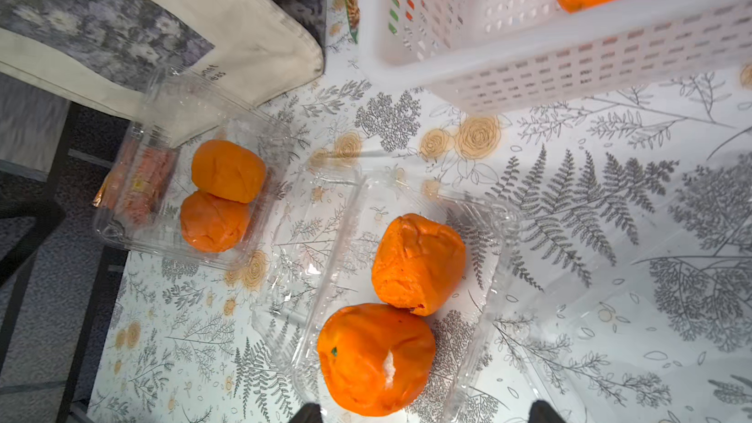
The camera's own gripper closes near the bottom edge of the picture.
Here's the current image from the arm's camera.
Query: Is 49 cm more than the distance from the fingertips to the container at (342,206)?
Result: yes
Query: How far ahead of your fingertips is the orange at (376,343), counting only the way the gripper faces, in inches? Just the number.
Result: 3.5
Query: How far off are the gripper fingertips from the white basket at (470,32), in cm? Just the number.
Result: 29.3
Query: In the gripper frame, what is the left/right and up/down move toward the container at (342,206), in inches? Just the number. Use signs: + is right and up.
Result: (-3.3, -0.9)
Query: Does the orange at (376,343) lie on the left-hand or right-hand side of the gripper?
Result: left
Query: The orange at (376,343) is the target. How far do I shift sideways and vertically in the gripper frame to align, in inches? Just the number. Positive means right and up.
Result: (-1.2, -2.1)
